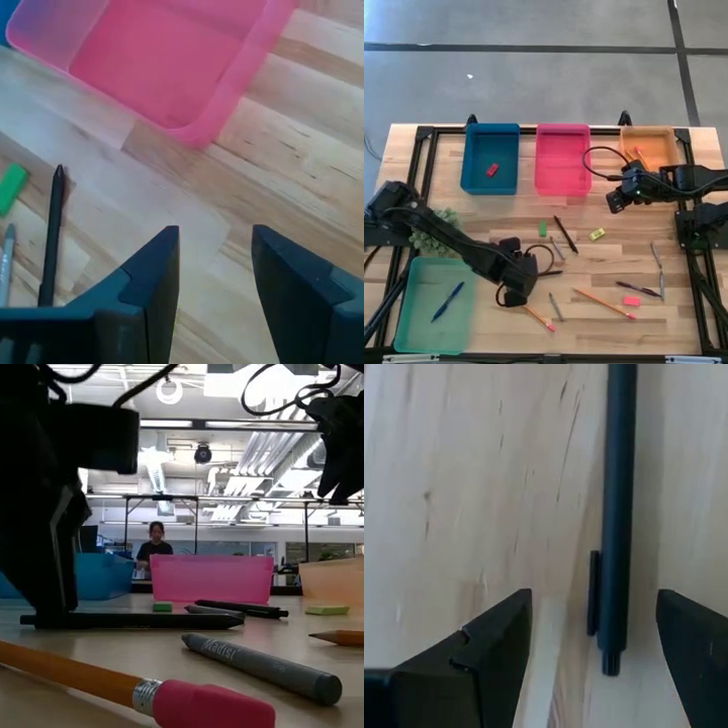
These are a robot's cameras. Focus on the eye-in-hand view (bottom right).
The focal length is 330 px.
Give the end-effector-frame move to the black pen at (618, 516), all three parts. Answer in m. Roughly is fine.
Right by 0.01 metres; up by 0.03 metres; forward by 0.01 metres
